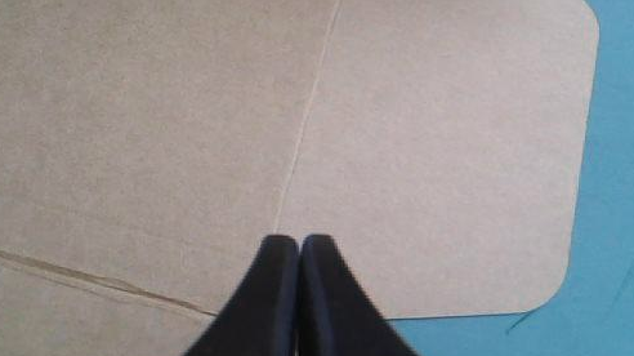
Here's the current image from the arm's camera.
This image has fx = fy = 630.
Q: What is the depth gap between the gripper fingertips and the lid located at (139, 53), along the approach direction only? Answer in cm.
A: Looks like 15.2 cm.
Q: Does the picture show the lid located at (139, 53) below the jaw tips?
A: No.
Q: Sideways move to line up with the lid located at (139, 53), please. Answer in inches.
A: Roughly 2.5 in left for the lid located at (139, 53).
